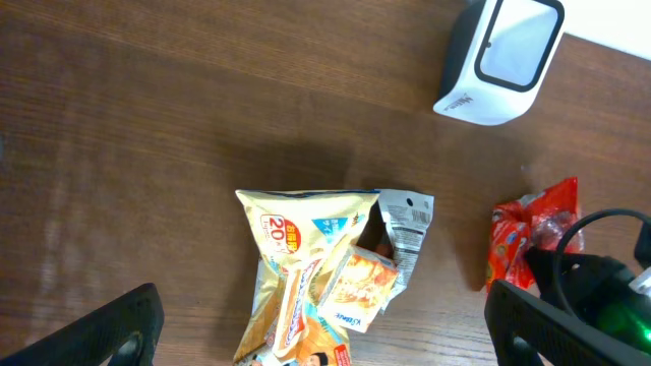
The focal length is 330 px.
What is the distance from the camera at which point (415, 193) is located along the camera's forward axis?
37.0 cm

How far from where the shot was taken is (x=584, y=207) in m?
0.427

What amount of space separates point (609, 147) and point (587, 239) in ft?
0.414

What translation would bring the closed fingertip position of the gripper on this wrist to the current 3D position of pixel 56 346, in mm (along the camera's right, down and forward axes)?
(-49, -3, -34)

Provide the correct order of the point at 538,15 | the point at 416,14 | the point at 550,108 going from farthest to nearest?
the point at 550,108 → the point at 416,14 → the point at 538,15

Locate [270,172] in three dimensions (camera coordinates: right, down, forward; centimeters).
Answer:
(-5.9, -1.2, 34.4)

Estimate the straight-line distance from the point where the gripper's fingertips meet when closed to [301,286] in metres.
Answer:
0.197

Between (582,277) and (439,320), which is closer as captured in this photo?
(582,277)

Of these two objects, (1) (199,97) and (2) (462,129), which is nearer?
(1) (199,97)

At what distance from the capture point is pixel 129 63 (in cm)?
31.5

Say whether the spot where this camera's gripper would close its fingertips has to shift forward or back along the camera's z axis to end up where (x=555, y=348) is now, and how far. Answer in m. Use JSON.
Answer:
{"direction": "back", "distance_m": 0.028}

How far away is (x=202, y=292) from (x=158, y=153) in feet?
0.477

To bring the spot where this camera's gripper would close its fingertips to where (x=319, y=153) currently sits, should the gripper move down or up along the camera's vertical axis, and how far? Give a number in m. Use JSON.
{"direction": "up", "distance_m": 0.067}

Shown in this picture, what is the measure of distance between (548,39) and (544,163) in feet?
0.529

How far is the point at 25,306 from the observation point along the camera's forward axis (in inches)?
11.76

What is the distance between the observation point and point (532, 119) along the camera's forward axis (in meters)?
0.410

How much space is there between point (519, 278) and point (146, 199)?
0.390m

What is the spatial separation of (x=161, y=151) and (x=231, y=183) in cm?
7.3

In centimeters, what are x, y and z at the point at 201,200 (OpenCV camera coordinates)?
(-12.5, 1.7, 33.0)

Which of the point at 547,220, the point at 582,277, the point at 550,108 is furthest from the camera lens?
the point at 550,108

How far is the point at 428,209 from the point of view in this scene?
0.374 meters

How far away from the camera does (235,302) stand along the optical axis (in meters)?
0.338

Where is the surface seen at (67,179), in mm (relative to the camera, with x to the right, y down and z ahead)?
(-242, -4, 305)

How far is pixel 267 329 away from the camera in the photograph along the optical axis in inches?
11.74

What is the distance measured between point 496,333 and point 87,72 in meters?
0.378

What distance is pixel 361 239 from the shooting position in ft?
1.192

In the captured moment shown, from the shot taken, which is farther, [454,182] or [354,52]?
[454,182]
